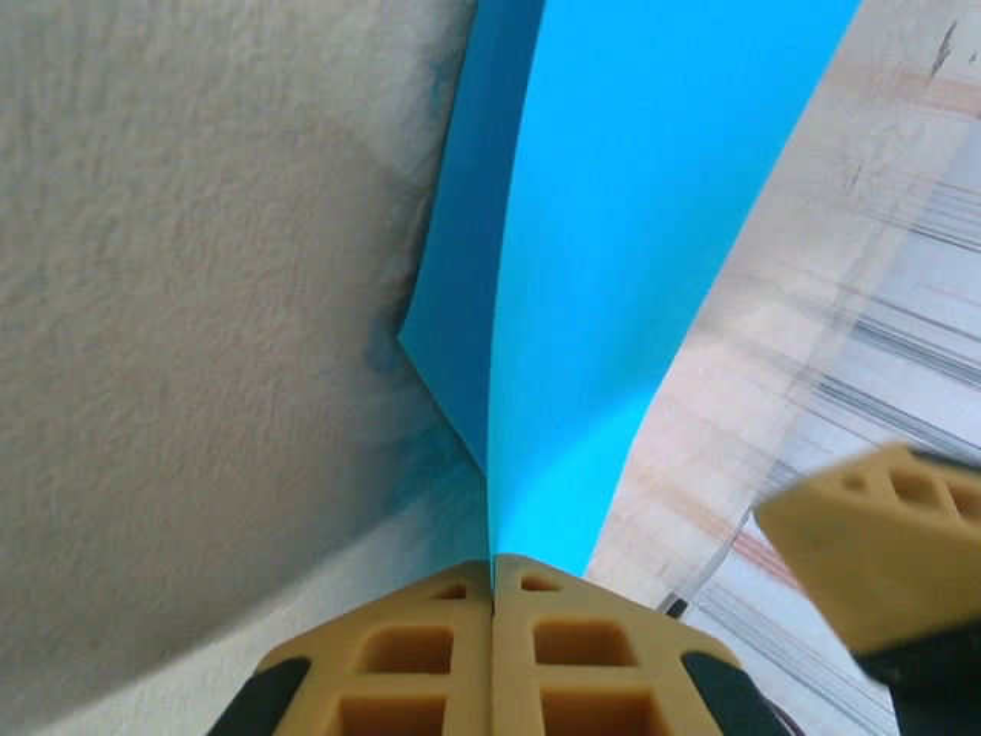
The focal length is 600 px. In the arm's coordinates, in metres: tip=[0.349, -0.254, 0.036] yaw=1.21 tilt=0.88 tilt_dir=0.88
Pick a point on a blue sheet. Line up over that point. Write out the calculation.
Blue sheet: at (662, 108)
Going straight down, the gripper lands at: (405, 514)
Error right in the image: about 0.061 m
Error up in the image: about 0.055 m
Image right, in the arm's axes = (cos(yaw), sin(yaw)) = (cos(1.21), sin(1.21)) = (0.353, 0.936)
Image up, in the arm's axes = (-sin(yaw), cos(yaw)) = (-0.936, 0.353)
Move = error right * image right + error up * image up = 0.061 * (0.353, 0.936) + 0.055 * (-0.936, 0.353) = (-0.030, 0.077) m
New position = tip + move = (0.349, -0.254) + (-0.030, 0.077) = (0.319, -0.177) m
Distance to move = sqrt((-0.030)^2 + 0.077^2) = 0.083 m
Lined up before the move (within 0.02 m)? 0.083 >= 0.02, so no
